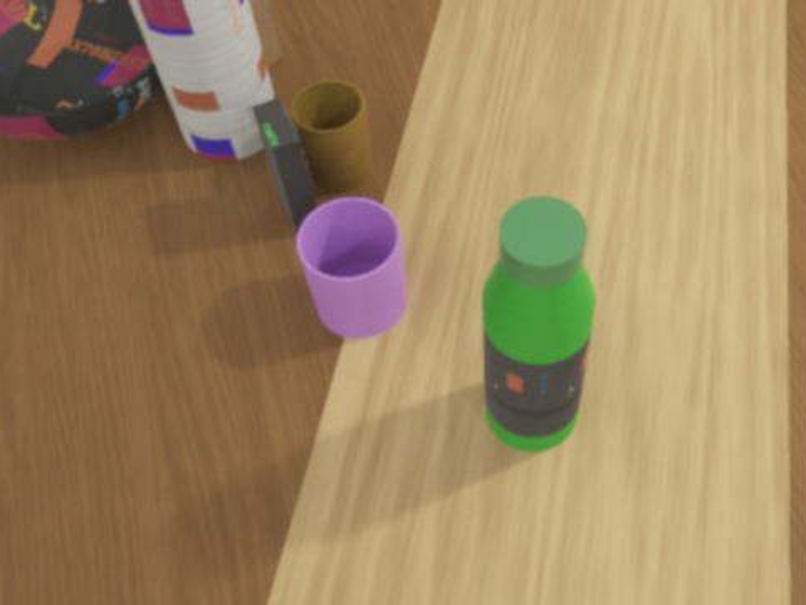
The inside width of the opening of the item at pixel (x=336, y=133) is 1.3 inches.
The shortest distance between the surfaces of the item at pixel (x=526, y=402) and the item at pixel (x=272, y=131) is 5.1 inches.
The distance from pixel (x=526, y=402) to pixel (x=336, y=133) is 6.8 inches.
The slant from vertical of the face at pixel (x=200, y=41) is 0 deg.
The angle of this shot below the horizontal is 56 deg.
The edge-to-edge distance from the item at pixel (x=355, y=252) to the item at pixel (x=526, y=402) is 2.3 inches.
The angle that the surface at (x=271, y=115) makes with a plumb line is 90 deg.
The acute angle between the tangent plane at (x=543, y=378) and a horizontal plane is 90 deg.
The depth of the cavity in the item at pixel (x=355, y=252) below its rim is 1.9 inches.
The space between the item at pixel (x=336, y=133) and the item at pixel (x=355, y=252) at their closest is 1.7 inches.
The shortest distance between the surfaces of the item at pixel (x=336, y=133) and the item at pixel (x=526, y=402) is 5.3 inches.
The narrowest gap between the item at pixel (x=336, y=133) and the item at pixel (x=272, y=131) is 0.2 inches.
